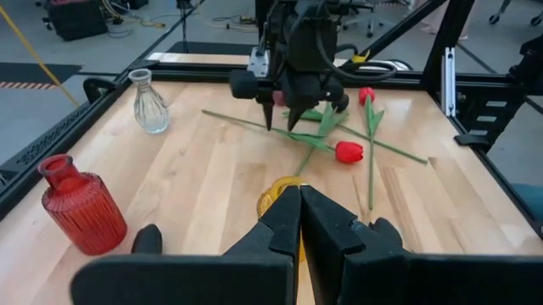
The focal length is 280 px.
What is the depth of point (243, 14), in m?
4.110
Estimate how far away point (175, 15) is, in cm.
404.8
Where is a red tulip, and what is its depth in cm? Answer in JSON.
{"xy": [349, 149], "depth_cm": 45.3}
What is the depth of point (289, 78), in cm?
38.6
